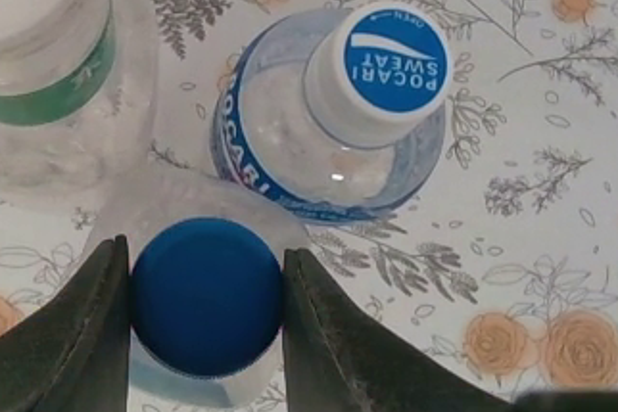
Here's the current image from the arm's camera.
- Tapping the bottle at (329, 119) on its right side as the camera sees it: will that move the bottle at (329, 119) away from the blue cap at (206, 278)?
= no
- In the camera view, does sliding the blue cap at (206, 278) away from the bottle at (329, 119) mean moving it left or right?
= left
